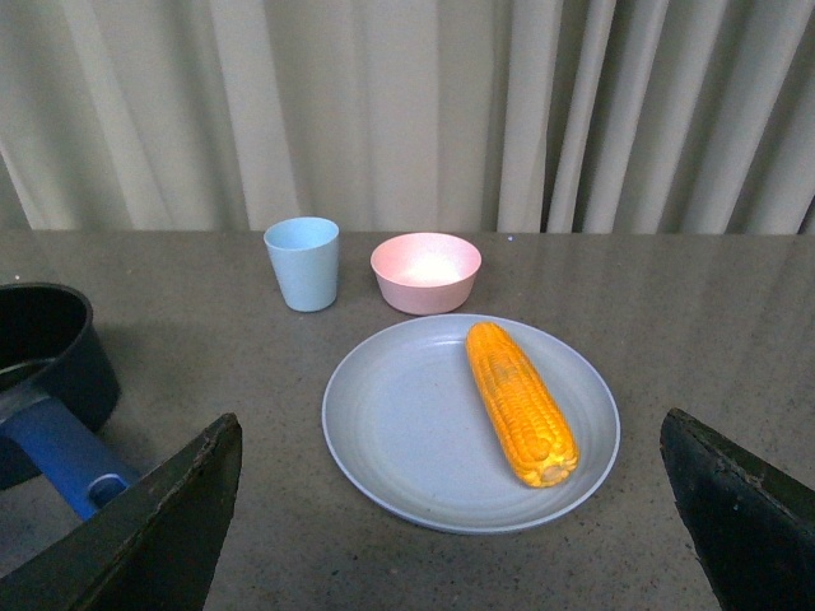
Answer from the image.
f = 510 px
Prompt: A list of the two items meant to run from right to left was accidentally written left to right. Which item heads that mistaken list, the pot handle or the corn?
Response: The pot handle.

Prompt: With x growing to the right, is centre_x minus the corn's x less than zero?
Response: Yes.

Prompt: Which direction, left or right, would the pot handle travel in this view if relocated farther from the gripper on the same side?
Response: Left.

